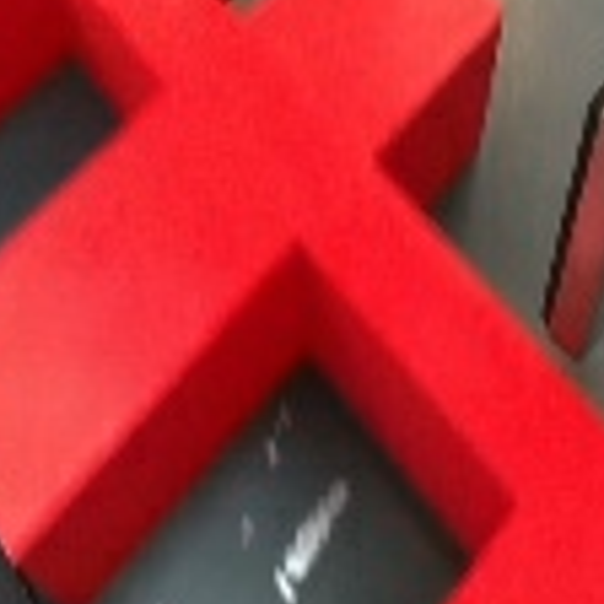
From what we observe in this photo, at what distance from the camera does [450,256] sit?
0.399 ft

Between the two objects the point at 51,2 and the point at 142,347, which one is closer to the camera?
the point at 142,347

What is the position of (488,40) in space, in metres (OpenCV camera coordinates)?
(0.031, -0.033, 0.138)

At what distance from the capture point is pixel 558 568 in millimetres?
105

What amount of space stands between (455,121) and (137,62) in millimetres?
56

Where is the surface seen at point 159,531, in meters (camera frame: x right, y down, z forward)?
(-0.024, 0.029, 0.144)

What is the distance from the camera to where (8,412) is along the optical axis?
0.389 ft

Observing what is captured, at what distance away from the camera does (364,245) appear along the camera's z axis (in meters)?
0.123

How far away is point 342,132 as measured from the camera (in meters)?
0.130

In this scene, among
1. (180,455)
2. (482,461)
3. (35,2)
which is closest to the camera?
(482,461)

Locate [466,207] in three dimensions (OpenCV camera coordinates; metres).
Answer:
(0.032, -0.014, 0.162)

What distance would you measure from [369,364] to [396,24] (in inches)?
1.67

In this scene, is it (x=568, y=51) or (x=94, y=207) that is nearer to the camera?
(x=94, y=207)

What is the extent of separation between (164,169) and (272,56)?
0.075 ft

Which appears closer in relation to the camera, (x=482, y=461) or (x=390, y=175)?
(x=482, y=461)

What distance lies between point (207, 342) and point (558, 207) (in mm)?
77

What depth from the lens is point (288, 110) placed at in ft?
0.433

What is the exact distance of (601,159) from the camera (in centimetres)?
10.7

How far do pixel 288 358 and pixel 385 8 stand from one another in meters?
0.048

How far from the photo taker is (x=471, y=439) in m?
0.112

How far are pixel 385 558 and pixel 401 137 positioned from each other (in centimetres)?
5.2

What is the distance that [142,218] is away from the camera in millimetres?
128

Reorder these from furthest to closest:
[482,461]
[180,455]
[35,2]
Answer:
[35,2], [180,455], [482,461]
